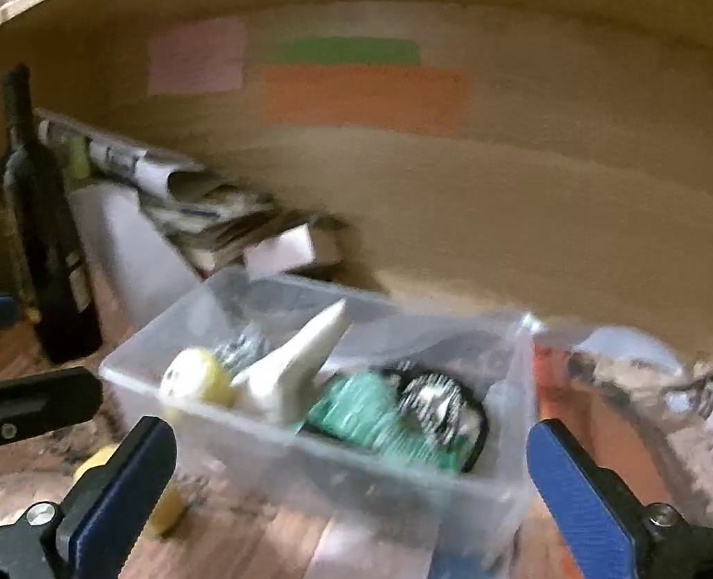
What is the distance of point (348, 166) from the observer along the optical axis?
0.41m

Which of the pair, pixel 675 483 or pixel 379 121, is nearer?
pixel 675 483

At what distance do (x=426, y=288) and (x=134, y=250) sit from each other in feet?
0.94

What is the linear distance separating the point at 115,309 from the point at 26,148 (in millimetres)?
173

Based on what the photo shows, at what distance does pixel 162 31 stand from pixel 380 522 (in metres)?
0.54

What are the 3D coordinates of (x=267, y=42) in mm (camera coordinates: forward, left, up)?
(384, 90, 254)

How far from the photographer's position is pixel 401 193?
1.323ft

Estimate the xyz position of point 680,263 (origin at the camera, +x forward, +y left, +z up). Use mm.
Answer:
(320, -304, 28)

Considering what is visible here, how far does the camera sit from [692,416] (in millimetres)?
316

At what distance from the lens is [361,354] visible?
1.227ft

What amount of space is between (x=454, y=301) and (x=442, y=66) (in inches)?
8.96

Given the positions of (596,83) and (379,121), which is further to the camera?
(379,121)

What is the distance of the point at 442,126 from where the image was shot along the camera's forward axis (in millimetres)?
363

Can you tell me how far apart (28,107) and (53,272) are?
0.511 ft

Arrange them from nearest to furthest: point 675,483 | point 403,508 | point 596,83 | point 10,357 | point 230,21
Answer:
point 403,508 < point 675,483 < point 596,83 < point 10,357 < point 230,21

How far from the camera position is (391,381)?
289mm

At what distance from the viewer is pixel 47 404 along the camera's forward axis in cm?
10.7

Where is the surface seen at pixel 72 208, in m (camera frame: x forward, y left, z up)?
(0.323, 0.256, 0.076)

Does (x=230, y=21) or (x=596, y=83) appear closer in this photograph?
(x=596, y=83)

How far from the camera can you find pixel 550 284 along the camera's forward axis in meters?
0.38

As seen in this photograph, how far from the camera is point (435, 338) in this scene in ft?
1.11

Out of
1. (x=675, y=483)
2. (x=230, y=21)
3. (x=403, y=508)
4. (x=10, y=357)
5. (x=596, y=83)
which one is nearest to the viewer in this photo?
(x=403, y=508)

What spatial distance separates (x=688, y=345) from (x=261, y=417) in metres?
0.41
